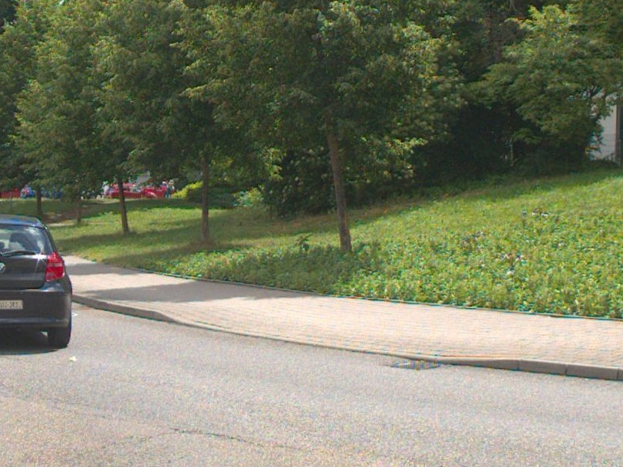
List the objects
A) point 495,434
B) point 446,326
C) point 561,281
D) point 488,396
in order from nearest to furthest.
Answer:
point 495,434 → point 488,396 → point 446,326 → point 561,281

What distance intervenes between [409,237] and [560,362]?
14521mm

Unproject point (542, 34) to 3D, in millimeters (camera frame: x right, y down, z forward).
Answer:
(6194, -5134, 34300)

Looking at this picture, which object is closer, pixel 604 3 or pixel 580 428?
pixel 580 428

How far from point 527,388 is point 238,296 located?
32.8 ft

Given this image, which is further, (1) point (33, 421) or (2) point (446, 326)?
(2) point (446, 326)

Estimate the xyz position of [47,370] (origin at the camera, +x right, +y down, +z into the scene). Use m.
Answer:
(-2.53, 1.26, 11.75)

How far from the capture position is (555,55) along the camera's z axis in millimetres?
33633

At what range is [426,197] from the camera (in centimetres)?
3625

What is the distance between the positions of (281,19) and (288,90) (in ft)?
4.22

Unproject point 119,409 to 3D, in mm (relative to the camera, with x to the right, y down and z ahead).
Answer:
(-1470, 1289, 9450)

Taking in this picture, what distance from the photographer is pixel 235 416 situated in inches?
364

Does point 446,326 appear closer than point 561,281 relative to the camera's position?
Yes

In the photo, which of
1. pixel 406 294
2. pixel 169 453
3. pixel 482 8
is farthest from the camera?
pixel 482 8

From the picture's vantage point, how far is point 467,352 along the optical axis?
13013 millimetres

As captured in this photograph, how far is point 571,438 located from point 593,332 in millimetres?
5466

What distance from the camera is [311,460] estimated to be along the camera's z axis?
7575 mm

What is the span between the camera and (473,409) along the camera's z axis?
977cm

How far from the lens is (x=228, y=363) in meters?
12.6

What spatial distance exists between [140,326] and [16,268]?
4285 millimetres

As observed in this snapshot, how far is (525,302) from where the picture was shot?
54.7 ft

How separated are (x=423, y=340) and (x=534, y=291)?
10.8 feet

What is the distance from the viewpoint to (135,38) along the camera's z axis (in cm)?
3168
